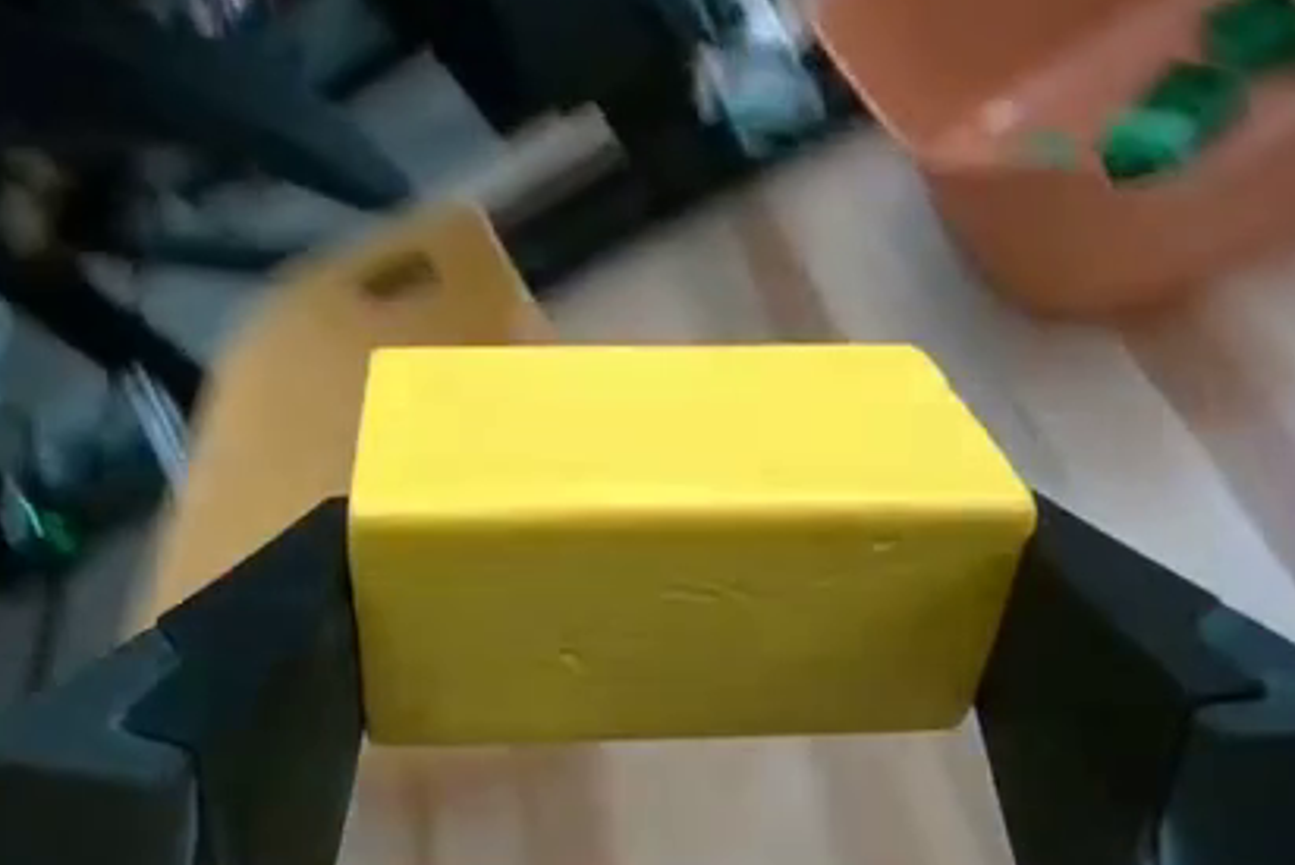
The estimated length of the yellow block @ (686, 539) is 2.3 inches.
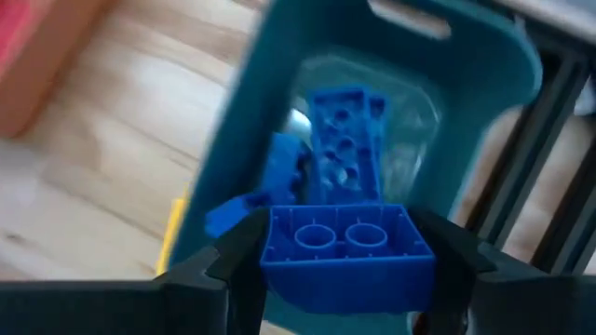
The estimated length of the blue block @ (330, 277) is 1.7 inches.
